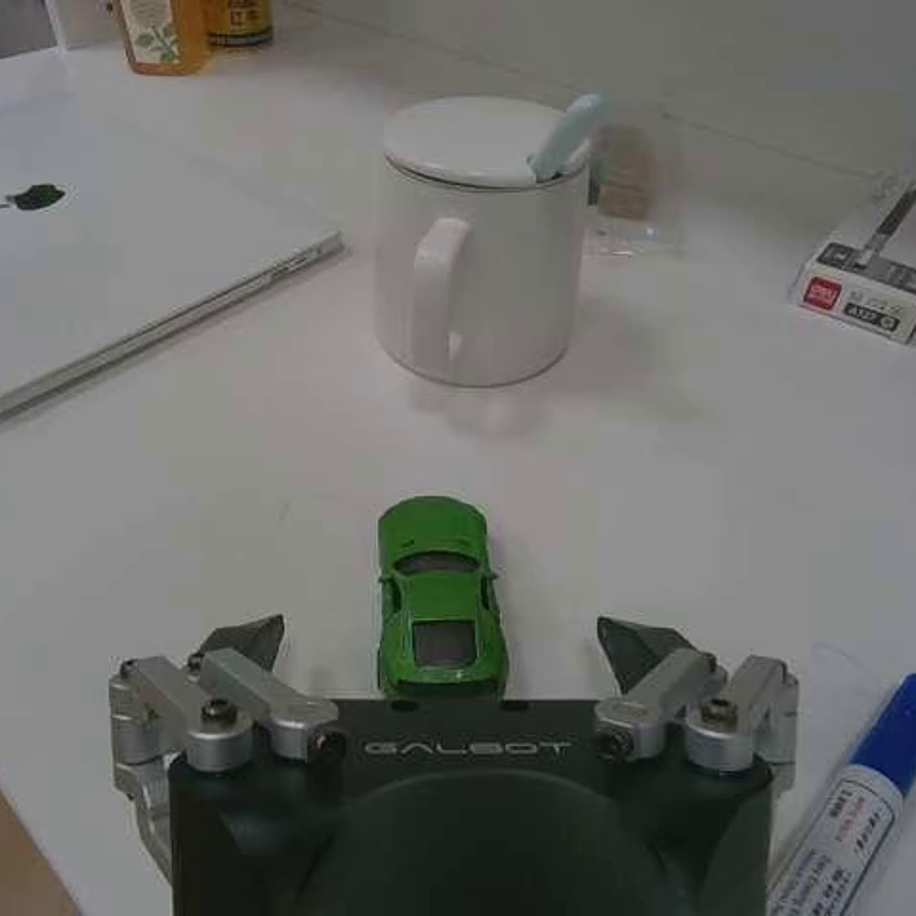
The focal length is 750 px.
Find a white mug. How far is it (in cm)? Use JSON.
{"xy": [478, 239], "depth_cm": 27.9}
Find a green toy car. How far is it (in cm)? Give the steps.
Pixel: (439, 592)
Endpoints: (382, 597), (497, 597)
Size in the image = 497 − 382 = 115 px
Actual size ≈ 3.5 cm
Depth = focal length × actual size ÷ size in the image = 750 × 3.5 ÷ 115 = 22.8 cm
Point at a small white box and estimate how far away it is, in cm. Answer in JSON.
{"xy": [894, 237], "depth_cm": 38.5}
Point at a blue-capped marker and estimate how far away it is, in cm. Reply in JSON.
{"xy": [857, 800], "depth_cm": 19.5}
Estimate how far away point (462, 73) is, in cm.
62.1
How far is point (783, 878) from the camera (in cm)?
18.5
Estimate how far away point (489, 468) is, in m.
0.295
